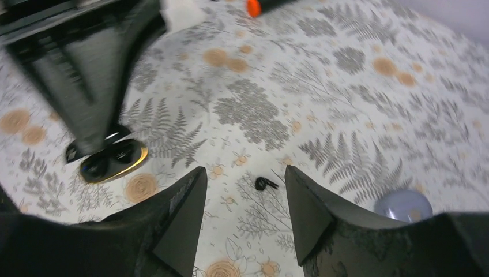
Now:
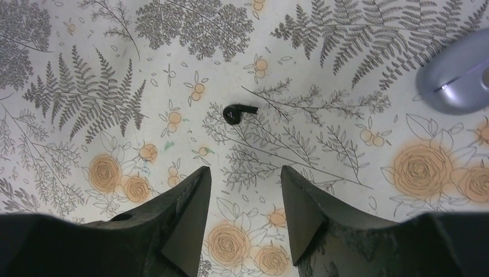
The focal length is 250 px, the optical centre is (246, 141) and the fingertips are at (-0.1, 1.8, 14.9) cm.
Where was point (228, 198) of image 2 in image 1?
[236, 241]
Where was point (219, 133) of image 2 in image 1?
[246, 192]
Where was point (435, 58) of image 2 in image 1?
[385, 197]
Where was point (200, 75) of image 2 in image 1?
[246, 152]
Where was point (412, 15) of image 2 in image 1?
[376, 170]
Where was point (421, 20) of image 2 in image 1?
[381, 174]
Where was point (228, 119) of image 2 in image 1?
[256, 185]
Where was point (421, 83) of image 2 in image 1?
[376, 207]
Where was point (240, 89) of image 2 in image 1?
[269, 170]
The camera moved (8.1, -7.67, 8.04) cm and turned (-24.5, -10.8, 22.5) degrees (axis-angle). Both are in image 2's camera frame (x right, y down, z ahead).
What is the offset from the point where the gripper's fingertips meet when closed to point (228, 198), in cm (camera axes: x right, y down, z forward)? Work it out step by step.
Match in image 1: (236, 241)
Lens distortion: small
Corrected for the turn = (236, 241) rotated by (24.5, 10.8, -22.5) degrees = (299, 120)
Shift in y = 120 - 198 = -78 px
Pixels from centre = 120 - 141 = -21 px
Depth = (focal length · move down - pixels from centre · move ahead) / shift = (250 · (-7.67) - (-21) · 8.04) / (-78) = (-1917.5 - (-168.84)) / (-78) = -1748.66 / (-78) = 22.4 cm
Right of the camera = (x - centre x) · depth / focal length = (228 - 246) · 22.4 / 250 = -1.6 cm
Down from the camera = (y - centre y) · depth / focal length = (198 - 141) · 22.4 / 250 = 5.1 cm
Offset = (right, down, depth) - fingertips = (-1.6, 5.1, 22.4) - (-0.1, 1.8, 14.9) = (-1.5, 3.3, 7.5) cm
Between the fingers? no
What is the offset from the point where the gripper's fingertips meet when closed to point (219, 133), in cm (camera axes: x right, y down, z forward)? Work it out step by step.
Match in image 1: (246, 192)
Lens distortion: small
Corrected for the turn = (246, 192) rotated by (24.5, 10.8, -22.5) degrees = (292, 72)
Shift in x = 292 - 219 = 73 px
Pixels from centre = 292 - 246 = 46 px
Depth = (focal length · move right - pixels from centre · move ahead) / shift = (250 · 8.1 - 46 · 8.04) / 73 = (2025 - 369.84) / 73 = 1655.16 / 73 = 22.7 cm
Right of the camera = (x - centre x) · depth / focal length = (219 - 246) · 22.7 / 250 = -2.5 cm
Down from the camera = (y - centre y) · depth / focal length = (133 - 141) · 22.7 / 250 = -0.7 cm
Offset = (right, down, depth) - fingertips = (-2.5, -0.7, 22.7) - (-0.1, 1.8, 14.9) = (-2.4, -2.5, 7.8) cm
Between the fingers? no
